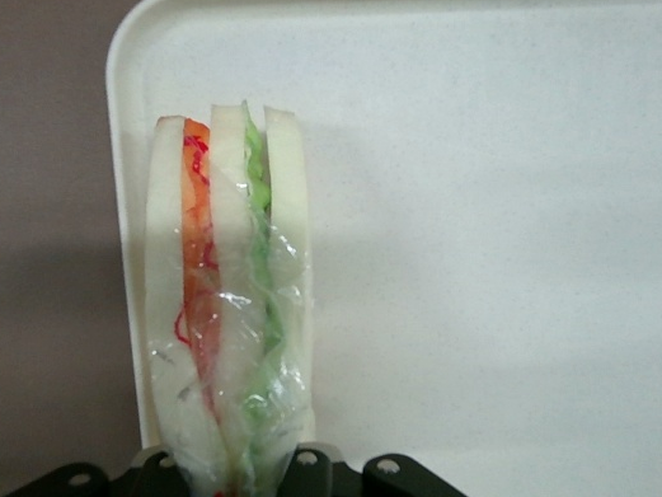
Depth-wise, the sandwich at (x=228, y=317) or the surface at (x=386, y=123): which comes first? sandwich at (x=228, y=317)
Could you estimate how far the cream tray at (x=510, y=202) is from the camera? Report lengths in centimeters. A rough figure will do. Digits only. 21
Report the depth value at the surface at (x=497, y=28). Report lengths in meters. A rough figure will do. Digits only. 0.20
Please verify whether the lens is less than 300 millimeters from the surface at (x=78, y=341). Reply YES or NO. YES.
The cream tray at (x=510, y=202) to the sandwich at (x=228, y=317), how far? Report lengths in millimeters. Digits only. 140
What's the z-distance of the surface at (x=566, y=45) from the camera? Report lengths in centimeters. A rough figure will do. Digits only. 20
